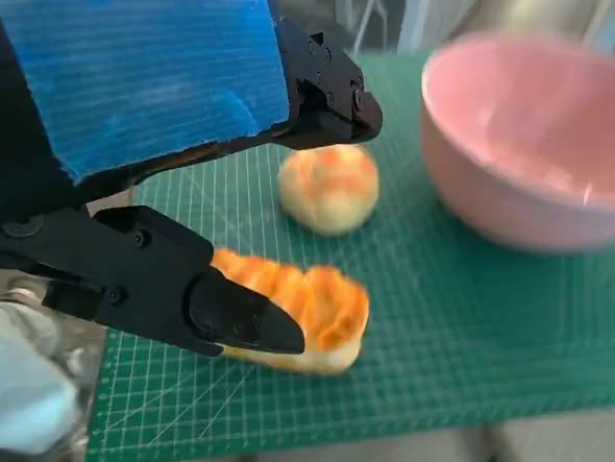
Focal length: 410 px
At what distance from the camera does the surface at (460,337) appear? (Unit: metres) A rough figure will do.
Approx. 0.27 m.
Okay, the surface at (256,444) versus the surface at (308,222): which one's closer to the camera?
The surface at (256,444).
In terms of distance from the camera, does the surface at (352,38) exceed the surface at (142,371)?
Yes.
